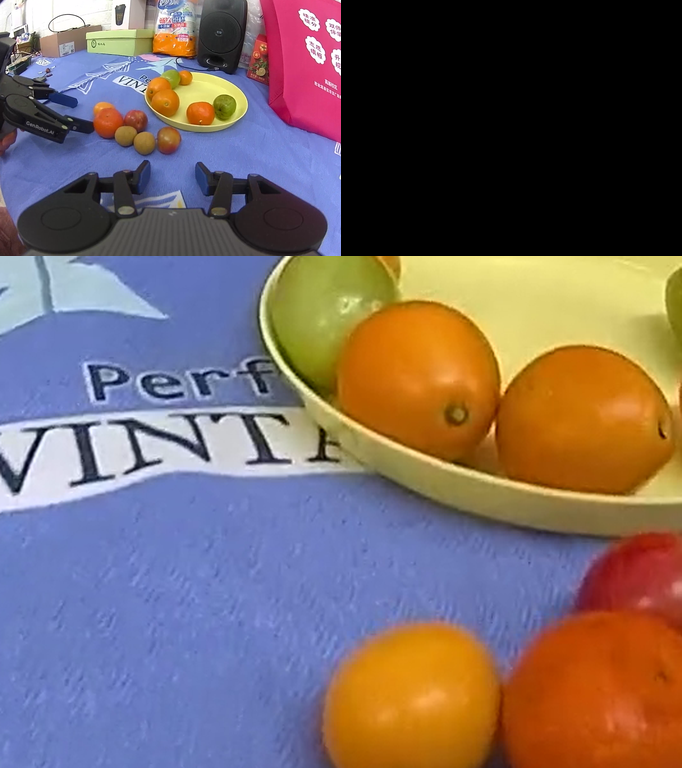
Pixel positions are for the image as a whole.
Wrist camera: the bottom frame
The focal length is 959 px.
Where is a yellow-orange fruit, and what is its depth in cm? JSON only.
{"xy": [411, 715], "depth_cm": 15.6}
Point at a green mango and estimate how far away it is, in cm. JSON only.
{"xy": [328, 307], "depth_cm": 25.9}
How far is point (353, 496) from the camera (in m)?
0.235
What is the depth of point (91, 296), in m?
0.318
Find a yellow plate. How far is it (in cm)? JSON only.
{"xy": [577, 281], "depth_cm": 32.3}
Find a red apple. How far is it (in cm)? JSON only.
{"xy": [652, 581], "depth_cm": 17.4}
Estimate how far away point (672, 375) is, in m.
0.274
